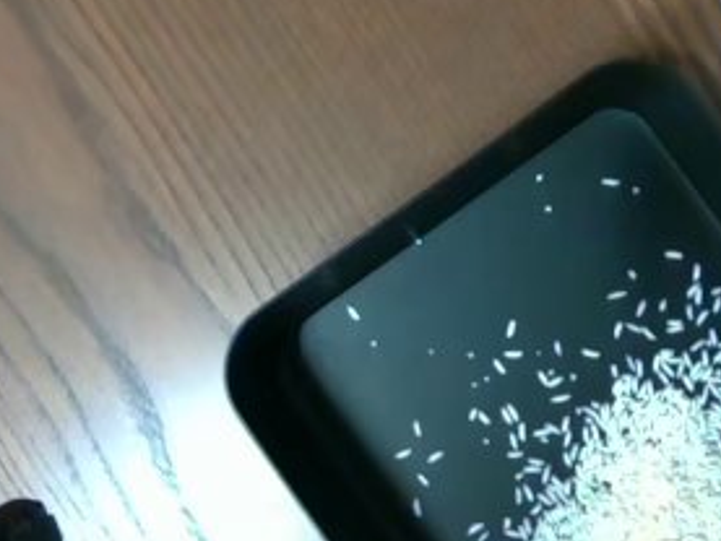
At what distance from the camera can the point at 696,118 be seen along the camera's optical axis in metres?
0.306

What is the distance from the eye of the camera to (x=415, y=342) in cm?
32.4

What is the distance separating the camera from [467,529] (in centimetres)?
32.2

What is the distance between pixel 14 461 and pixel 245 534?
0.098 metres

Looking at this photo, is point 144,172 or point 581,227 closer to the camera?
point 581,227

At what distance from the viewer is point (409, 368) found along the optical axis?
1.063ft

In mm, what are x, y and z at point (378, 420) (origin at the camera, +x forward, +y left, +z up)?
(326, -8, -57)

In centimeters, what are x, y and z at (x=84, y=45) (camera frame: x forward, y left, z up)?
(34.4, 10.9, 9.0)

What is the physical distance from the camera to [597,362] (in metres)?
0.313

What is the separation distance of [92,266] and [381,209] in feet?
0.385

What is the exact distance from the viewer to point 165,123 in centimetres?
34.0

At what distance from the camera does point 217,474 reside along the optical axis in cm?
33.9

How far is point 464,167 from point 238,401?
0.406ft

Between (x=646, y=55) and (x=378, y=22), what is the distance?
0.104 metres

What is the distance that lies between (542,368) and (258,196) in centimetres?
12.8

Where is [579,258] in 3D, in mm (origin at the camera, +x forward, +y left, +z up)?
(314, -83, 4)

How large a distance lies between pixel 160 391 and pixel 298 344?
0.059 m

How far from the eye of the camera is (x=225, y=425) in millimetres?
338

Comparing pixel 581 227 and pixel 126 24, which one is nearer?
pixel 581 227

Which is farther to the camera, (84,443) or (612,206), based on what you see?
(84,443)

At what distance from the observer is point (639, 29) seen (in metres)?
0.311
